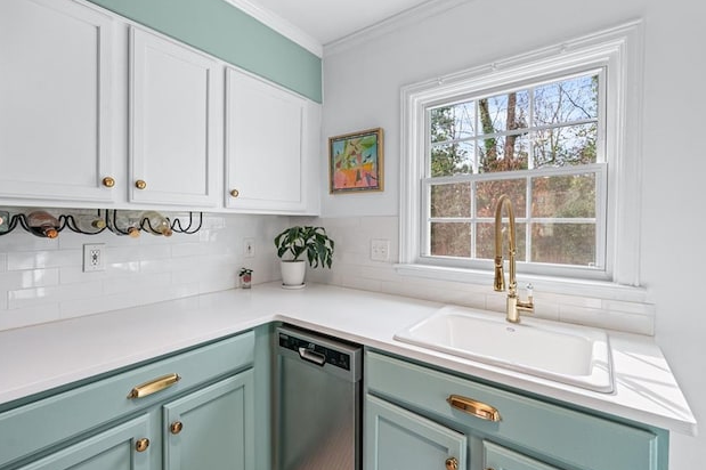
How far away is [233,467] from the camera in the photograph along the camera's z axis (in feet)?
4.42

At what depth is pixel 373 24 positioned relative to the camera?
1888mm

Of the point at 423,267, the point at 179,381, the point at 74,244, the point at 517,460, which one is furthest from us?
the point at 423,267

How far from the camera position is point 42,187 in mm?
1073

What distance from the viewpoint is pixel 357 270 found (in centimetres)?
203

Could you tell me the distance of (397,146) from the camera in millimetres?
1872

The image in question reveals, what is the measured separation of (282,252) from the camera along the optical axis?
1998 mm

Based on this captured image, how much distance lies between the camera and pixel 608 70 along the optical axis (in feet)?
4.38

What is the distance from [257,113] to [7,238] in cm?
114

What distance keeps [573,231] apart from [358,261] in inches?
43.9

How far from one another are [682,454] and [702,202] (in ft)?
2.96

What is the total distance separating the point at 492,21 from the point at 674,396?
1.58 m

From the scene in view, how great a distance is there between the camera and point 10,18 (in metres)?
1.02

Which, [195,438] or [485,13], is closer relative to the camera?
[195,438]

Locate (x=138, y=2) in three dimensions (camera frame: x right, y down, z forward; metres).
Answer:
(-0.84, -0.91, 1.29)

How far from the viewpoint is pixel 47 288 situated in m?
1.30

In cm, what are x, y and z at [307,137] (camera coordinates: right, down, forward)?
(-29, -61, 207)

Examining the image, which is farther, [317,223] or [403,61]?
[317,223]

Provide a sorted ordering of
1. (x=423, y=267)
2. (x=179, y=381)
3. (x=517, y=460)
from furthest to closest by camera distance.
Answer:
1. (x=423, y=267)
2. (x=179, y=381)
3. (x=517, y=460)

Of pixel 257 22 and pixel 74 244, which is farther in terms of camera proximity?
pixel 257 22

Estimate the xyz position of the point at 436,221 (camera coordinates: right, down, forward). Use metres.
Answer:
(0.46, -0.07, 1.83)

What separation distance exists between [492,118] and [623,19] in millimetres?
574

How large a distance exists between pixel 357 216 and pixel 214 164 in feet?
2.80
